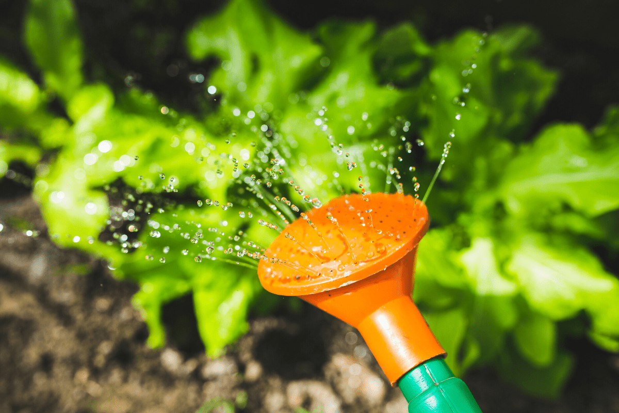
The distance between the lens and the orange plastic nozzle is 19 centimeters.
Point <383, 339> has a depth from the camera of 21 centimeters.
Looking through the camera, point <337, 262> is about 20 centimeters away.
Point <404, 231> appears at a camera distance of 20 centimeters.
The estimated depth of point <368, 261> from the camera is 19 centimeters.
